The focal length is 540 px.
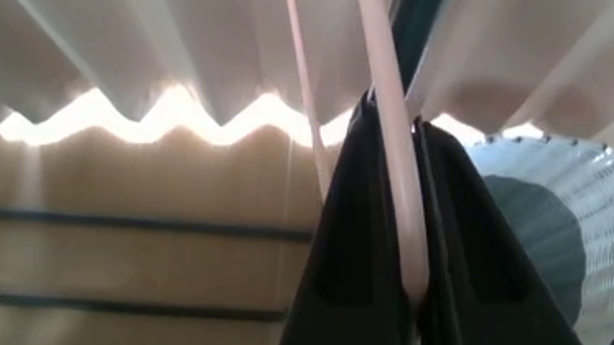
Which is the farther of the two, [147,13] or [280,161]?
[280,161]

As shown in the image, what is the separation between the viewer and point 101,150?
3.403 feet

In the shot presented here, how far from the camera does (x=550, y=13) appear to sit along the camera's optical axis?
2.432 feet

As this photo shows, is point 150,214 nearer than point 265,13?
No

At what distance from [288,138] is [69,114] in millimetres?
410

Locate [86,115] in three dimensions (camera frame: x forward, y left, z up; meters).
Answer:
(1.036, 0.405, 0.106)

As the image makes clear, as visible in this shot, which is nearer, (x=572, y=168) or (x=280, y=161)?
(x=572, y=168)

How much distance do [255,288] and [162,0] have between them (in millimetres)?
522

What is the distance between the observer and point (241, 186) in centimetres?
101.9

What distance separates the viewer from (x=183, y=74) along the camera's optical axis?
0.880 m

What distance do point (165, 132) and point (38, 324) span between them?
39.5 cm

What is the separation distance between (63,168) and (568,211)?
0.874m

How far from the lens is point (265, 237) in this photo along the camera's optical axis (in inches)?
39.26

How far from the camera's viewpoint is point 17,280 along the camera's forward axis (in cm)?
98.4

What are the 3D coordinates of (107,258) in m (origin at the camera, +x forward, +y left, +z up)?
(0.991, 0.348, -0.153)

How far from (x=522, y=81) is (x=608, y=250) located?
35.2 cm

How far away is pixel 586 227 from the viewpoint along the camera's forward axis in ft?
2.388

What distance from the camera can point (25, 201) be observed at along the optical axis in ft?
3.337

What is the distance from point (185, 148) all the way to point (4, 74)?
315 mm

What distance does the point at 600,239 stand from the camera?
0.703m

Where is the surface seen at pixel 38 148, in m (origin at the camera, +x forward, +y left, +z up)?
(1.038, 0.490, 0.044)
